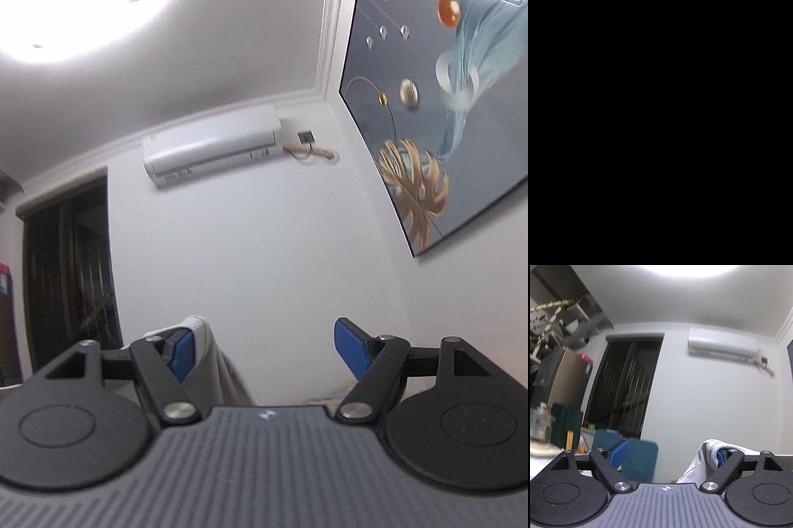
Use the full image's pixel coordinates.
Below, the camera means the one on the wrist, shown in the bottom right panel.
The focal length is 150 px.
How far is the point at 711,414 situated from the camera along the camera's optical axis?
4.813ft

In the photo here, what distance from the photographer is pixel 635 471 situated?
140.3 cm

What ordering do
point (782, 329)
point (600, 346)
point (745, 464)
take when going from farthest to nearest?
point (600, 346) → point (782, 329) → point (745, 464)

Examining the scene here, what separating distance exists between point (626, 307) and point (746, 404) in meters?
1.810

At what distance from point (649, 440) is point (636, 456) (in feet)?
0.717

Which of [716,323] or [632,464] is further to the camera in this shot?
[716,323]

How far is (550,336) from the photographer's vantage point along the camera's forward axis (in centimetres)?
154.6

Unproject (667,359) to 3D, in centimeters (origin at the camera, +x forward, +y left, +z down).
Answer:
(176.1, -6.6, -44.1)

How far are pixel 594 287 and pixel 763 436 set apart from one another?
8.127ft

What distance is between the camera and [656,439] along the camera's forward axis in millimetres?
1526

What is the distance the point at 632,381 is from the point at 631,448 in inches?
33.18

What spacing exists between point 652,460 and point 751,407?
3.832 feet

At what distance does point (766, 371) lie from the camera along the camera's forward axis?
1.458m

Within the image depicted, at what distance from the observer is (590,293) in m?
1.373

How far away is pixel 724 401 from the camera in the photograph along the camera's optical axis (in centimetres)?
147.8

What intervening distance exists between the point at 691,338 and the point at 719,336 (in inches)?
12.63

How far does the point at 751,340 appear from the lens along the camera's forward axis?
1.409m

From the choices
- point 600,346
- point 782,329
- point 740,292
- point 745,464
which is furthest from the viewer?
point 600,346

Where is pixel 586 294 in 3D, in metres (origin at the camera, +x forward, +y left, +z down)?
(1.558, 1.057, -1.435)

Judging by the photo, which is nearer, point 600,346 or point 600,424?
point 600,424

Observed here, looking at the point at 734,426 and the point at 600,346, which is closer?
the point at 734,426

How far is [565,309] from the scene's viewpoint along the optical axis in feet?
5.332

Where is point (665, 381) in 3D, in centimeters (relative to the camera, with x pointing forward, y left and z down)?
(168.1, -4.8, -16.1)
